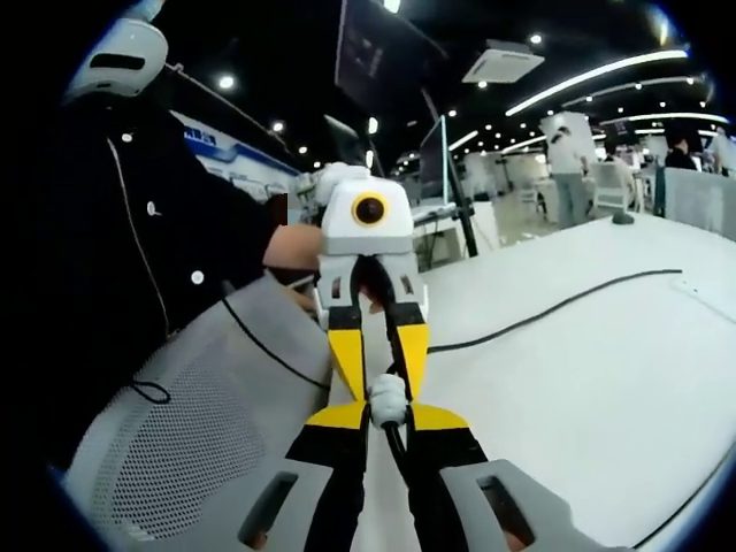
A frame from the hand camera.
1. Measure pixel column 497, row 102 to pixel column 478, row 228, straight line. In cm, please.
345.5 cm
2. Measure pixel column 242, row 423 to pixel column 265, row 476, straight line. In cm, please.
17.4 cm
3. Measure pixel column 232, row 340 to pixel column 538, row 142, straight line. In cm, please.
601.3 cm
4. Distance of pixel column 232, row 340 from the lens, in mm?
238 mm
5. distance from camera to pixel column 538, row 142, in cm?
375.4 cm
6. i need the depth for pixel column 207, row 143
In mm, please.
1908 mm
